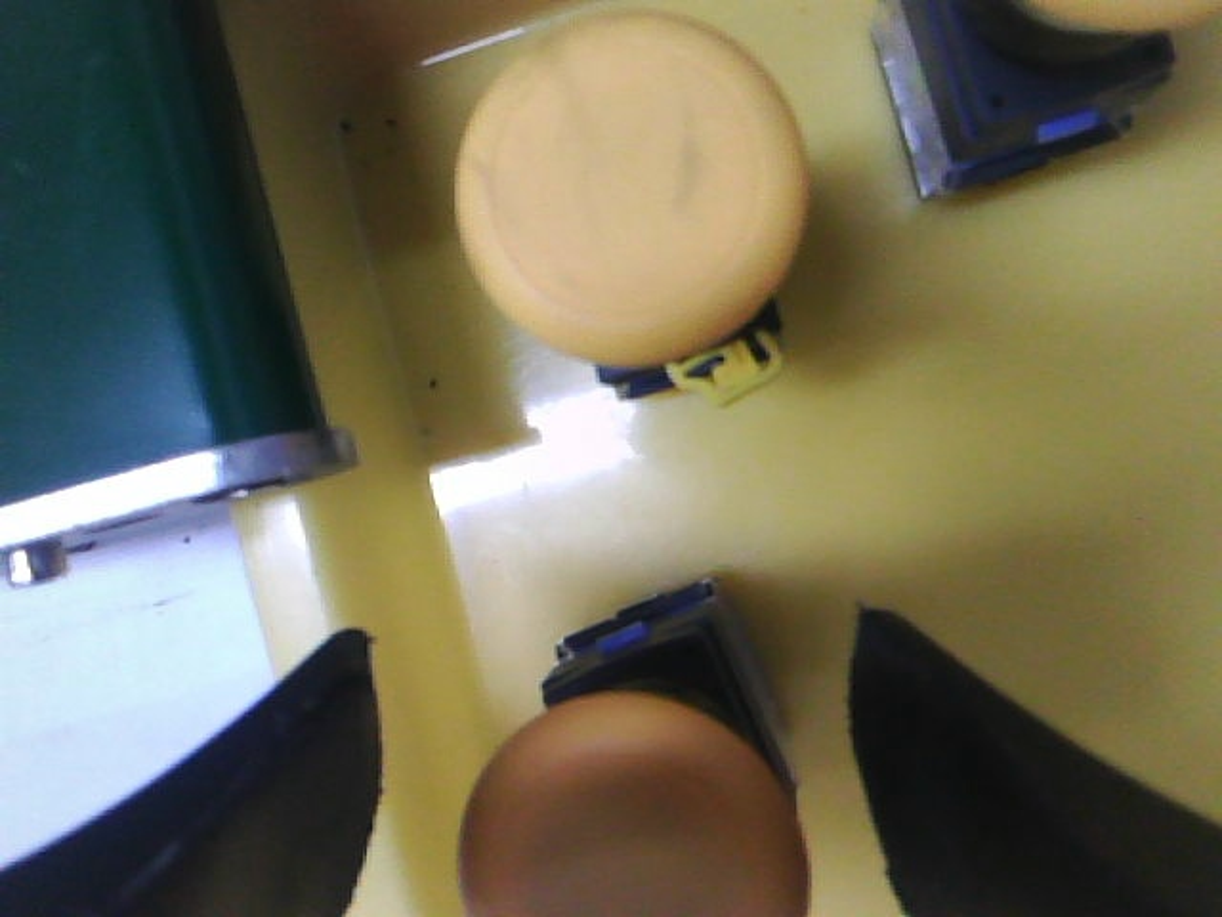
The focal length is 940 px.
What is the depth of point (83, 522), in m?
0.120
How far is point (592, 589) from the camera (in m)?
0.180
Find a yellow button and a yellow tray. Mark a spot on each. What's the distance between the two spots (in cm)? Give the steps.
Yellow button: at (634, 190), depth: about 10.4 cm
Yellow tray: at (982, 449), depth: about 16.9 cm
Gap across the image: about 7.1 cm
Depth gap = 16.9 - 10.4 = 6.5 cm
Straight-line distance = sqrt(gap across the image^2 + depth gap^2) = sqrt(7.1^2 + 6.5^2) = 9.6 cm
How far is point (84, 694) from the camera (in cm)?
19.8
